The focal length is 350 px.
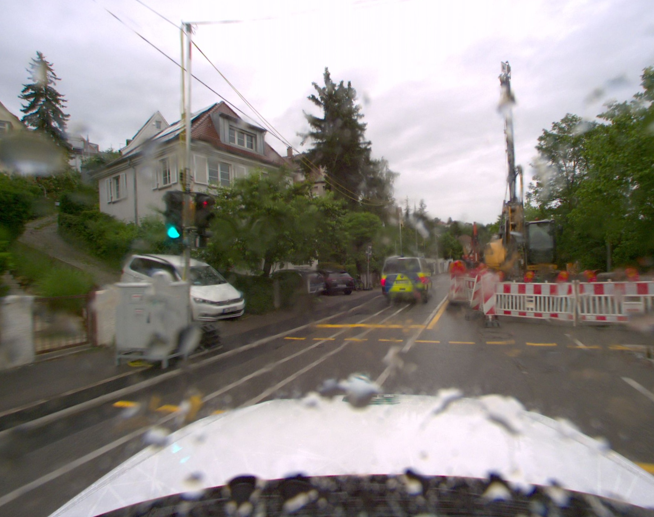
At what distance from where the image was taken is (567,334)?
6.78 meters

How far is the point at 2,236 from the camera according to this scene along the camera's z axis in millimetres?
6465

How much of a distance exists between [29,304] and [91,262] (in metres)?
12.6

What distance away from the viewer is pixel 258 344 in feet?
24.7

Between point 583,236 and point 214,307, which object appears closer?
point 214,307

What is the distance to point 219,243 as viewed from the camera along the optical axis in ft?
41.7

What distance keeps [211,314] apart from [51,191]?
41835 millimetres

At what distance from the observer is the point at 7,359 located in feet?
19.5

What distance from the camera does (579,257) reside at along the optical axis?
89.8 feet

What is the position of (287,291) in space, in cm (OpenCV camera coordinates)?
(-144, 126, 1367)

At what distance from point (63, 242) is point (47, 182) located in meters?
26.9

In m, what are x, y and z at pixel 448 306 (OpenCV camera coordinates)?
(4.53, 1.73, 12.35)

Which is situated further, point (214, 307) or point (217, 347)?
point (214, 307)

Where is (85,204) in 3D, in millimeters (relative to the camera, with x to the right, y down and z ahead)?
(-17444, -3864, 27856)

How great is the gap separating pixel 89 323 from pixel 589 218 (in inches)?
1124

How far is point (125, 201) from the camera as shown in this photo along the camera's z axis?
2345 centimetres

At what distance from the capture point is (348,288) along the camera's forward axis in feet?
63.6

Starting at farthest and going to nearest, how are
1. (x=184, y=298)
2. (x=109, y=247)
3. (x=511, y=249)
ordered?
(x=109, y=247) → (x=511, y=249) → (x=184, y=298)

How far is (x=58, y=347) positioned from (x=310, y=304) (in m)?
8.92

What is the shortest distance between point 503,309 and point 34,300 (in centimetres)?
1007

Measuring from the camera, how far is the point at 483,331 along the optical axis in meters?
8.14

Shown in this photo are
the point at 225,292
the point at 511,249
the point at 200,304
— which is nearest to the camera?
the point at 200,304

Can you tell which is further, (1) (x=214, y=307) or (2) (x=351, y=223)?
(2) (x=351, y=223)
